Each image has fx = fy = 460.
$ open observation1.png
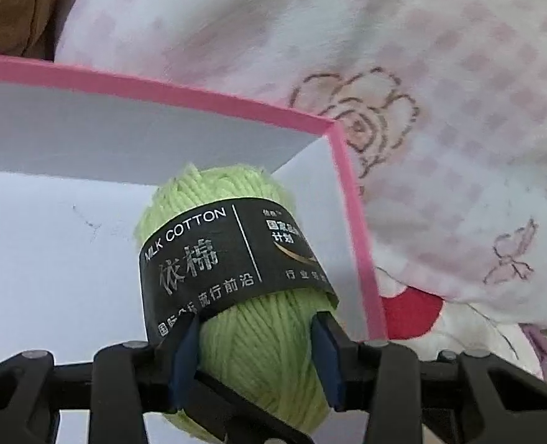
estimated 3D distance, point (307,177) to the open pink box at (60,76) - 6.1in
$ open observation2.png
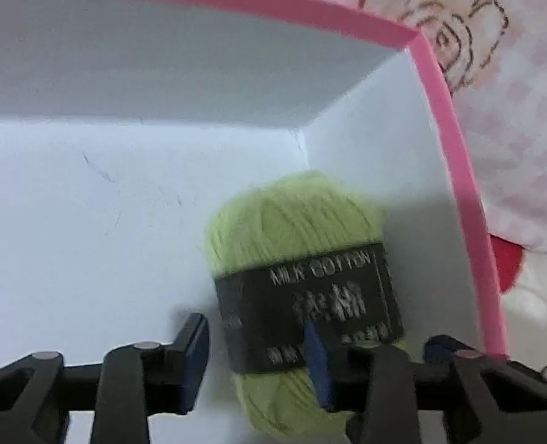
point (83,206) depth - 7.9in
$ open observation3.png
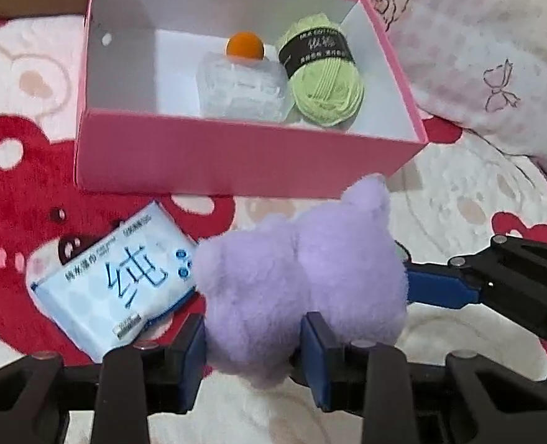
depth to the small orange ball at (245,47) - 17.5in
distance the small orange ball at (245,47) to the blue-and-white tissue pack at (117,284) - 10.6in
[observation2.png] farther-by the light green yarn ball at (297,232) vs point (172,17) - 1.0in
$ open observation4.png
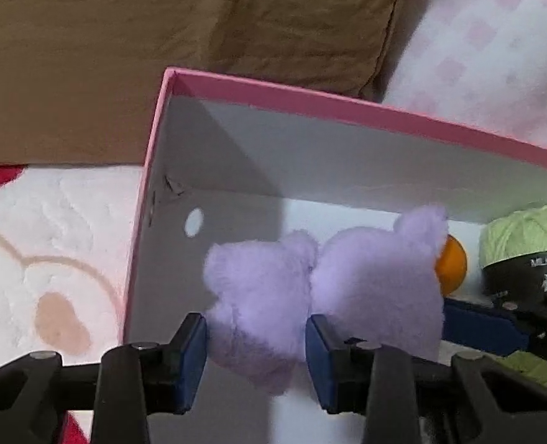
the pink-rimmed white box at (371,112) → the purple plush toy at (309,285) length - 3.0in
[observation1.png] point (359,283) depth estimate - 9.4in
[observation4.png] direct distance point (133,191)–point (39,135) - 2.5in
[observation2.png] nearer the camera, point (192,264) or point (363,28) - Point (363,28)
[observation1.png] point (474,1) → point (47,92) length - 9.4in
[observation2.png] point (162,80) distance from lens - 7.5in
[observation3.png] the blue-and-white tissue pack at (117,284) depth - 12.4in
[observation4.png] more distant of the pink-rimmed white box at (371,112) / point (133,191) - Point (133,191)
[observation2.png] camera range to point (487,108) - 9.7in
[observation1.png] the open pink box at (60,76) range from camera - 7.1in
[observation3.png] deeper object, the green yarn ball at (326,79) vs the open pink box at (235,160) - The green yarn ball
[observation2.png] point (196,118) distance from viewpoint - 9.0in
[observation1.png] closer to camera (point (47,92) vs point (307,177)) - Point (47,92)
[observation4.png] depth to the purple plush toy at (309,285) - 6.6in
